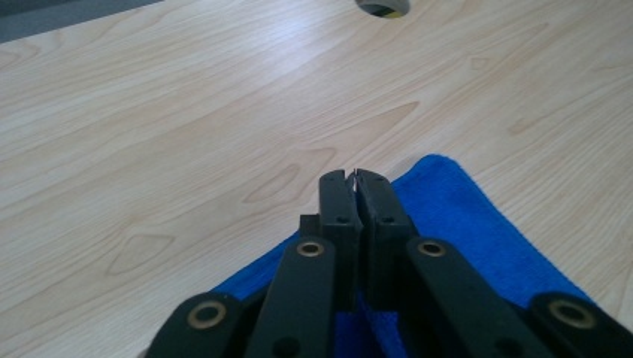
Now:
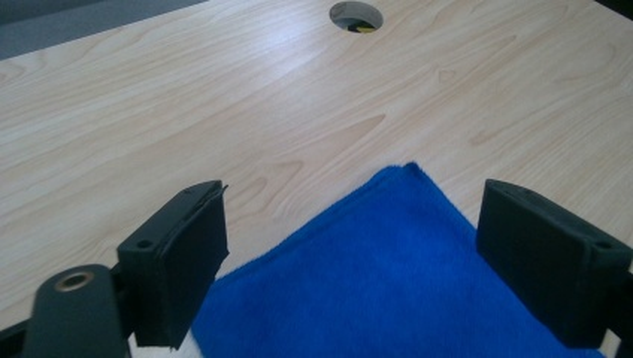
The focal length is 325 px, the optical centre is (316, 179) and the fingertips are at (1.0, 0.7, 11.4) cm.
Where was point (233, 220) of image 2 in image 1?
[267, 208]
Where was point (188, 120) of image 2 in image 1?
[214, 103]
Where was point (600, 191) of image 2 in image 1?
out of view
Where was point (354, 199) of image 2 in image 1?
[394, 187]
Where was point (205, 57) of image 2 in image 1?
[228, 40]
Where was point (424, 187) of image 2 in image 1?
[467, 177]
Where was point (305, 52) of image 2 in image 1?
[331, 37]
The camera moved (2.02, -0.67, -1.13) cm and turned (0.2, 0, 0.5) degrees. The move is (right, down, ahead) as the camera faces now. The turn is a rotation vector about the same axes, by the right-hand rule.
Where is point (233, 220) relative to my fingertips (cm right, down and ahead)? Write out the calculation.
Same point in image 1: (267, 208)
Lens distortion: small
Without the rotation = (267, 208) rotated by (-0.2, 0, -0.5) degrees = (267, 210)
Shift in x = 267 − 233 = 34 px
Pixels from centre = 267 − 316 = -49 px
Depth = (focal length × move right − pixels from centre × move ahead) / shift = (325 × 2.02 − (-49) × (-1.13)) / 34 = (656.5 − 55.37) / 34 = 601.13 / 34 = 17.7 cm
Right of the camera = (x − centre x) × depth / focal length = (233 − 316) × 17.7 / 325 = -4.5 cm
Down from the camera = (y − centre y) × depth / focal length = (220 − 179) × 17.7 / 325 = 2.2 cm
Offset = (right, down, depth) − fingertips = (-4.5, 2.2, 17.7) − (1.0, 0.7, 11.4) = (-5.5, 1.5, 6.3) cm
If I closed now, would that point be between the fingertips? no
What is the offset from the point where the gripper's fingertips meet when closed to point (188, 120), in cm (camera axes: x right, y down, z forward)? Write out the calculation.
Same point in image 1: (214, 103)
Lens distortion: small
Without the rotation = (214, 103) rotated by (-0.2, 0, -0.5) degrees = (213, 105)
Shift in x = 213 − 188 = 25 px
Pixels from centre = 213 − 316 = -103 px
Depth = (focal length × move right − pixels from centre × move ahead) / shift = (325 × 2.02 − (-103) × (-1.13)) / 25 = (656.5 − 116.39) / 25 = 540.11 / 25 = 21.6 cm
Right of the camera = (x − centre x) × depth / focal length = (188 − 316) × 21.6 / 325 = -8.5 cm
Down from the camera = (y − centre y) × depth / focal length = (120 − 179) × 21.6 / 325 = -3.9 cm
Offset = (right, down, depth) − fingertips = (-8.5, -3.9, 21.6) − (1.0, 0.7, 11.4) = (-9.5, -4.6, 10.2) cm
If I closed now, would that point be between the fingertips? no
